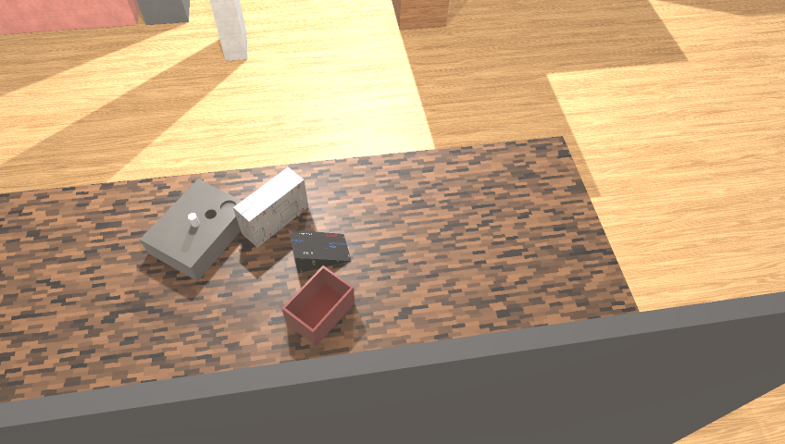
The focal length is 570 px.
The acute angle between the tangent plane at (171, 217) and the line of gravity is 90 deg.
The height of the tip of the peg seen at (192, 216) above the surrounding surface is 2.6 cm.
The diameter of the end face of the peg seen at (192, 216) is 1.6 cm.
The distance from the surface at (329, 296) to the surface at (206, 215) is 30.4 cm.
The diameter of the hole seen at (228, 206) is 3.3 cm.
